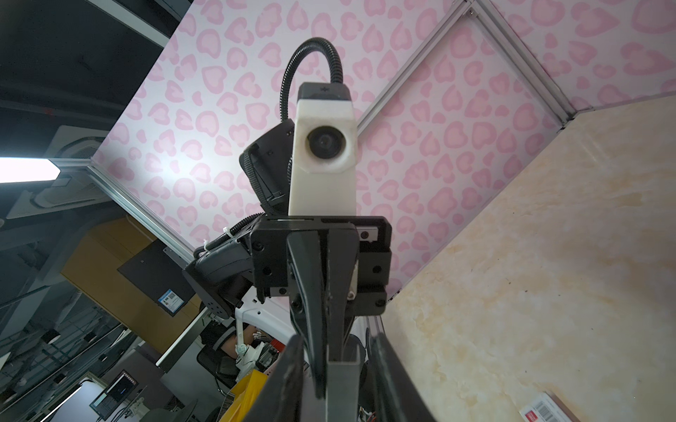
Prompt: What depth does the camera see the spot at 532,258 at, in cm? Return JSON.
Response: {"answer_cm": 42.5}

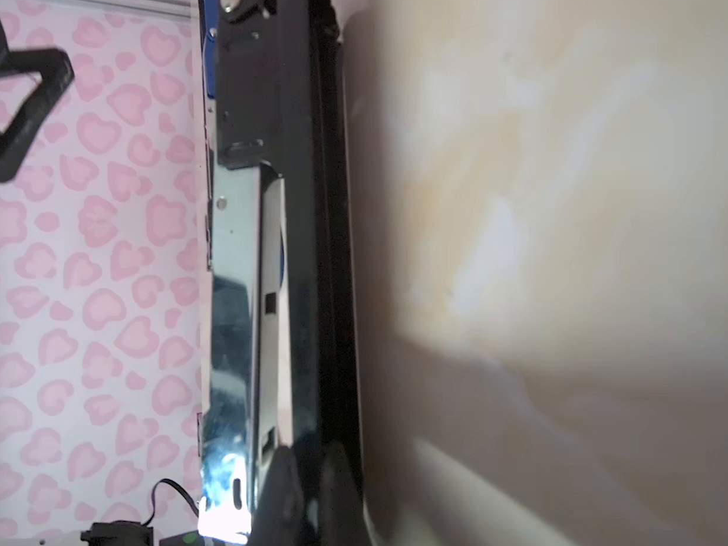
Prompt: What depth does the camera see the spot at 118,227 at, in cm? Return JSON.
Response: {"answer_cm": 67.4}

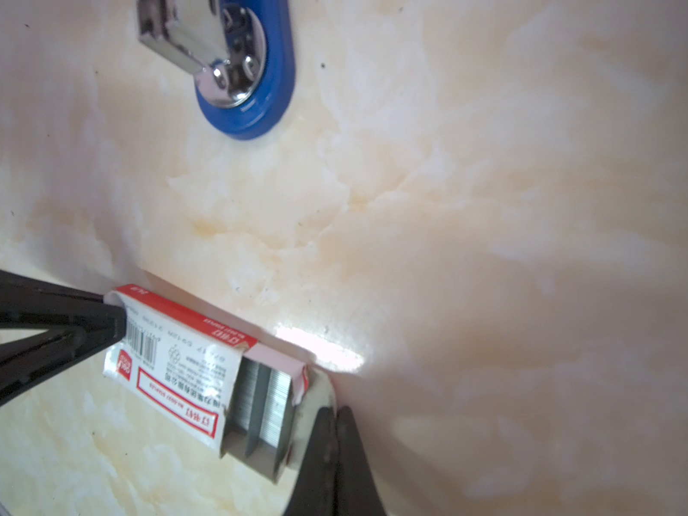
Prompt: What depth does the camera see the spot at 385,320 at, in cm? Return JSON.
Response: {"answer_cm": 9.0}

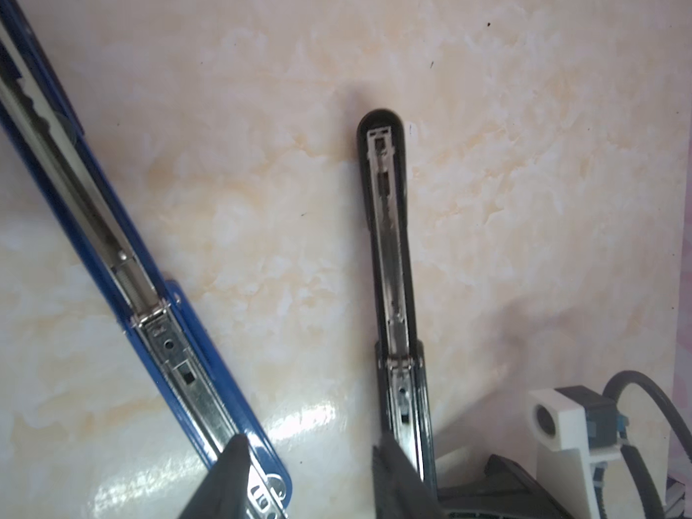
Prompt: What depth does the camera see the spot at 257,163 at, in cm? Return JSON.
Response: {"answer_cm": 18.6}

